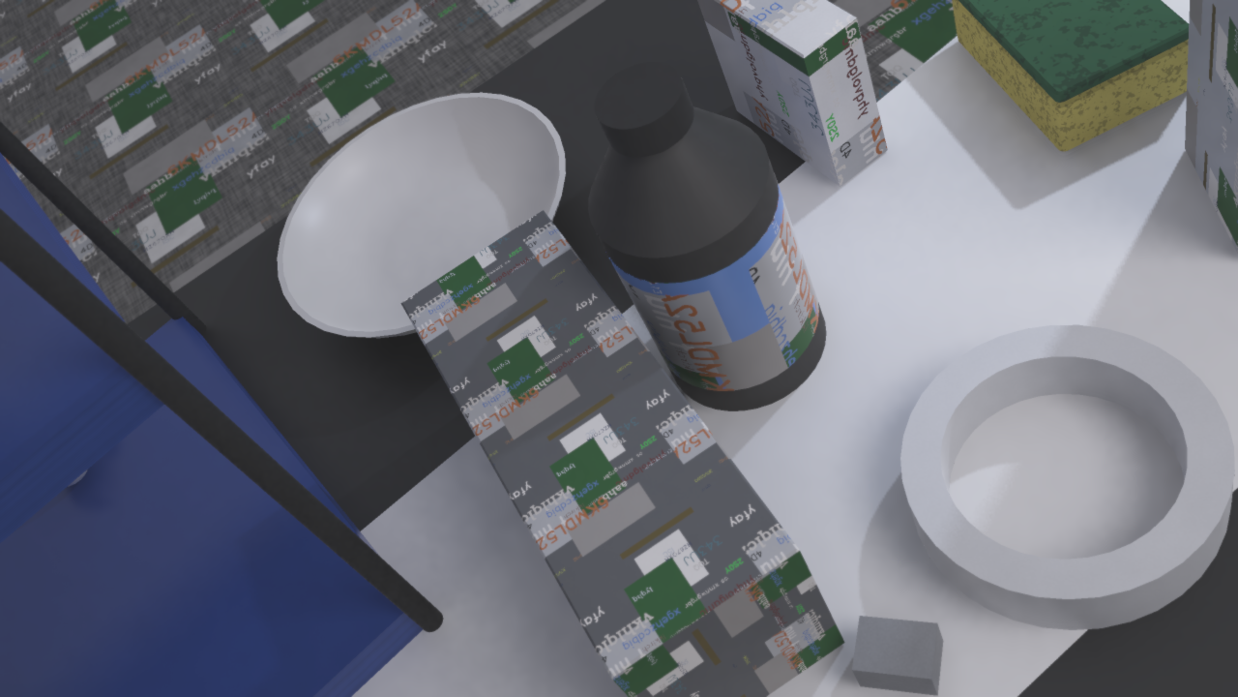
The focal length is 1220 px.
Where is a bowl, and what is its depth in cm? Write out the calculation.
Position in the image: (414, 207)
Edge pixels: (293, 309), (537, 110)
Span in the image = √((537 − 293)² + (309 − 110)²) = 315 px
Actual span ≈ 14.8 cm
Distance from the camera = focal length × actual span ÷ span in the image = 1220 × 14.8 ÷ 315 = 57.3 cm
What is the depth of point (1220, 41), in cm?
40.3
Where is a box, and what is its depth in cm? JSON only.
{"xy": [800, 78], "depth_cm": 48.8}
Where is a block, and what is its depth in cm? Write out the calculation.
Position in the image: (898, 654)
Edge pixels: (854, 651), (940, 659)
Span in the image = √((940 − 854)² + (659 − 651)²) = 86 px
Actual span ≈ 2.7 cm
Distance from the camera = focal length × actual span ÷ span in the image = 1220 × 2.7 ÷ 86 = 38.3 cm
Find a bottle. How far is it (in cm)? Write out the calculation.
Position in the image: (703, 243)
Edge pixels: (619, 275), (780, 194)
Span in the image = √((780 − 619)² + (275 − 194)²) = 180 px
Actual span ≈ 6.2 cm
Distance from the camera = focal length × actual span ÷ span in the image = 1220 × 6.2 ÷ 180 = 42.0 cm
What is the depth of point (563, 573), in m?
0.379
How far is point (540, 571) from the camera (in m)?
0.468
